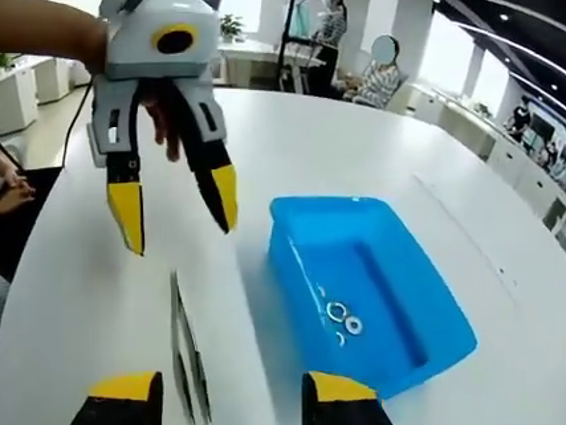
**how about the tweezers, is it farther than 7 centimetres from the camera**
yes

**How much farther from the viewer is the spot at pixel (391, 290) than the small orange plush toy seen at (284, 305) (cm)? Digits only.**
not visible

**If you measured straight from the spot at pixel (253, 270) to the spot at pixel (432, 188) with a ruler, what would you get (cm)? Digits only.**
39.7

